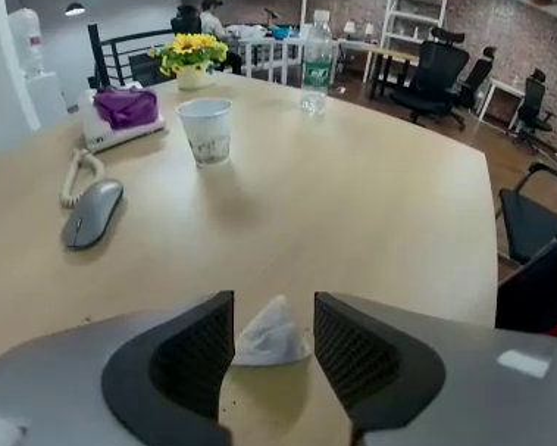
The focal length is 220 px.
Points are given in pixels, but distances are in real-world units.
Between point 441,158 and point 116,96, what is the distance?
635 mm

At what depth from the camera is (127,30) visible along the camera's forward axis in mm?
3002

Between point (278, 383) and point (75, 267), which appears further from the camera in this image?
point (75, 267)

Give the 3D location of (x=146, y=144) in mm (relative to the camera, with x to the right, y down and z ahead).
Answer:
(-238, -135, 344)

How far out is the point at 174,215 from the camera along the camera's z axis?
24.0 centimetres

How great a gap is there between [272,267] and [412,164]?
311mm

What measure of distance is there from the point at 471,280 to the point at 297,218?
20.5 cm

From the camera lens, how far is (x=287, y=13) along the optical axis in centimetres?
355.1

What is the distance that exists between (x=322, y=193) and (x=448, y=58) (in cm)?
245.5

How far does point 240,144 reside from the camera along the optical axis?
0.358 meters

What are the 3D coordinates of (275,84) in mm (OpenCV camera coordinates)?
(-7, -449, 637)

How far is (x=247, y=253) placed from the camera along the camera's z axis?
21.4 centimetres

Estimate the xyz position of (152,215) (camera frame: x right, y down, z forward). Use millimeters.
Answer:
(-147, -6, 238)

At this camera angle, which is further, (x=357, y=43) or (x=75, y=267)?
(x=357, y=43)

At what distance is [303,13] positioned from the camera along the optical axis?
3.475 m

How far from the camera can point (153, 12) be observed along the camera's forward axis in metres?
3.131

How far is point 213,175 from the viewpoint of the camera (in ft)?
0.964

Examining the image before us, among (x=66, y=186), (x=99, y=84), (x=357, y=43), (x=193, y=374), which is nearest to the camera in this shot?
(x=193, y=374)

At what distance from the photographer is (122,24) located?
286.3 centimetres

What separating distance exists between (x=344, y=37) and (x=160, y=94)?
456.8 centimetres

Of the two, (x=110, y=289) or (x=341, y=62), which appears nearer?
(x=110, y=289)

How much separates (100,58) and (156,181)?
12.428 feet

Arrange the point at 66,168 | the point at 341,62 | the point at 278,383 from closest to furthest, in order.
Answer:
the point at 278,383 → the point at 66,168 → the point at 341,62
